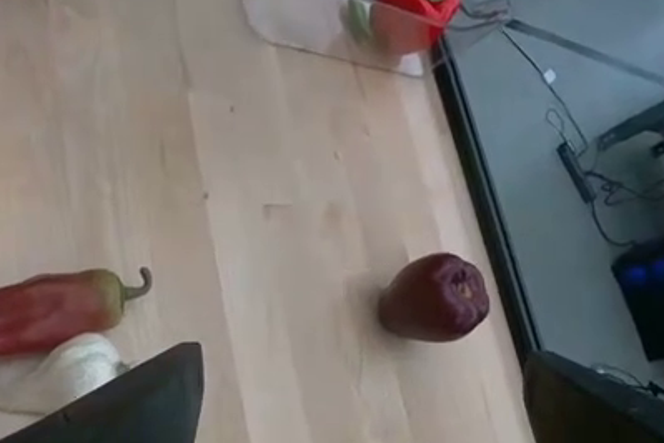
Were the garlic bulb at [80, 363] moved across to the gripper's other side, would it appear right of the gripper in the image?
[a] no
[b] yes
b

Which half of a non-mirrored copy of this photo contains the garlic bulb at [80, 363], right or left?
[a] right
[b] left
b

